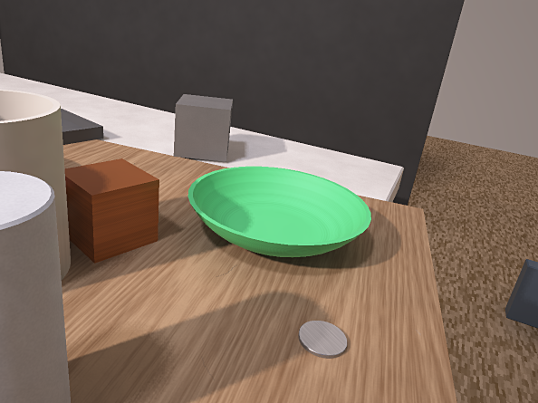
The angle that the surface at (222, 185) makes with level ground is 50 deg.
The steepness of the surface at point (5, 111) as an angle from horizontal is 90 deg.
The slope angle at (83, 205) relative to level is 90 deg.
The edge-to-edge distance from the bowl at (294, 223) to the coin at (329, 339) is 3.8 cm.
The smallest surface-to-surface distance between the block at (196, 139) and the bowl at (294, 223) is 7.9 cm.
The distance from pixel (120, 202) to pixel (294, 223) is 12.1 cm.
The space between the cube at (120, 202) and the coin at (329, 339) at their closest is 10.5 cm.
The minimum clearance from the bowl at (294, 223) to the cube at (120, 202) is 1.9 cm.
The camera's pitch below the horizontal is 24 deg.
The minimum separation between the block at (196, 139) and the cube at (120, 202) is 13.0 cm.
